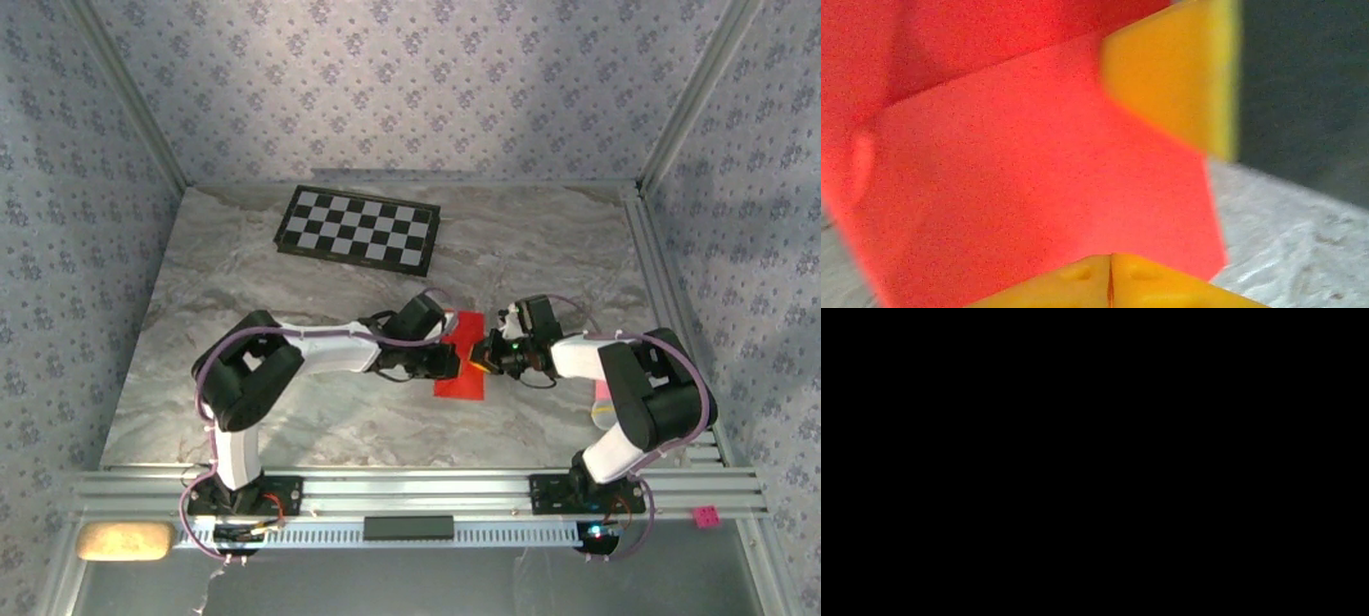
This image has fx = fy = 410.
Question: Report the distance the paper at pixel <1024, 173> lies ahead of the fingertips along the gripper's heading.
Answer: 16 mm.

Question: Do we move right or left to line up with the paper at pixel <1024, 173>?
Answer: Left.

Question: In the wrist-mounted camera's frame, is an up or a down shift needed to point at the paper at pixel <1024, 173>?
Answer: Up.

